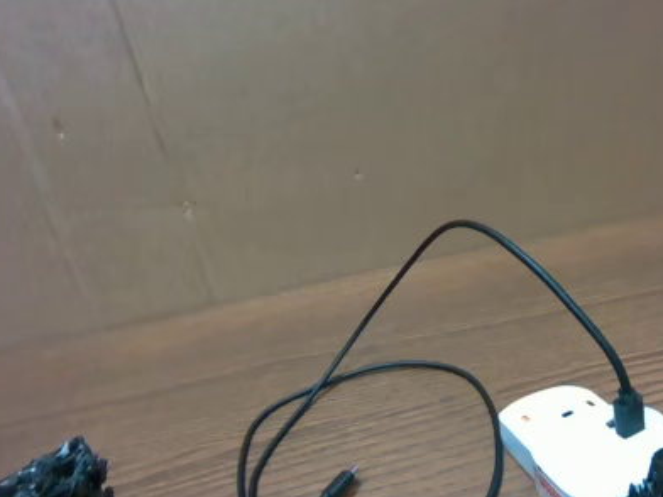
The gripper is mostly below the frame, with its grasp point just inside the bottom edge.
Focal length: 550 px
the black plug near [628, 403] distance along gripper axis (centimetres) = 13.5
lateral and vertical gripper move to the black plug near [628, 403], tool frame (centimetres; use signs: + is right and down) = (11.4, 8.9)
